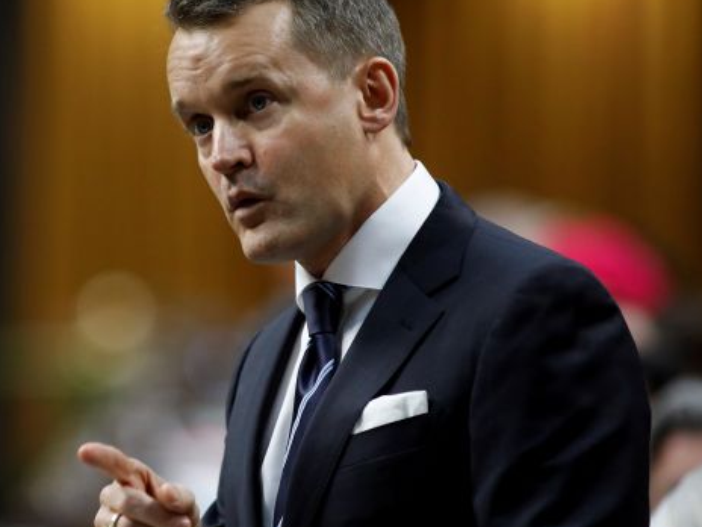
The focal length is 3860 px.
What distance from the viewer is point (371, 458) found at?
3.76m

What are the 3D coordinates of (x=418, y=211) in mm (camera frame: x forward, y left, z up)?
(4043, -70, 55)

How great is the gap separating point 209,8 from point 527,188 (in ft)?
69.2

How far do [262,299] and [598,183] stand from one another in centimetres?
230

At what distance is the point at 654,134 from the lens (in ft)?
81.2

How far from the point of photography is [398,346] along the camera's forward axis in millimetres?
3863

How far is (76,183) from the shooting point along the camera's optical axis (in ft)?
80.0

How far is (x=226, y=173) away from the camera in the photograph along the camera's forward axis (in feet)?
12.7

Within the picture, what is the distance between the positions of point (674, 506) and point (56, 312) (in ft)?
62.9

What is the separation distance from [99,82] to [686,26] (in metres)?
3.74

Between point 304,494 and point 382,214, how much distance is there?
335mm

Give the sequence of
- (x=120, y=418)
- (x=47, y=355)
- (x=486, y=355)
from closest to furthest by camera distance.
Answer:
(x=486, y=355)
(x=120, y=418)
(x=47, y=355)

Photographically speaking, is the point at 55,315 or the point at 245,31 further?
the point at 55,315

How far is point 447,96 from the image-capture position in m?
24.7

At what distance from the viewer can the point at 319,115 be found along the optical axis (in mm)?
3852

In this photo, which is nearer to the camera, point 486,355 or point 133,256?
point 486,355

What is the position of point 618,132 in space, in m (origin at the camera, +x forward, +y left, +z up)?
(24.82, -1.71, 0.84)

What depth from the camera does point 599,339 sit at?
146 inches

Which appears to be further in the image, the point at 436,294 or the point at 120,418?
the point at 120,418

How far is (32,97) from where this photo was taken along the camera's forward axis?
24109 mm

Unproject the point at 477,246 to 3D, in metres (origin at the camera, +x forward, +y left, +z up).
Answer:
(3.97, -0.13, 0.02)

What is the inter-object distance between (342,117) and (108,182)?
20611 millimetres

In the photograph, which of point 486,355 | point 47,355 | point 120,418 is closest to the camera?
point 486,355
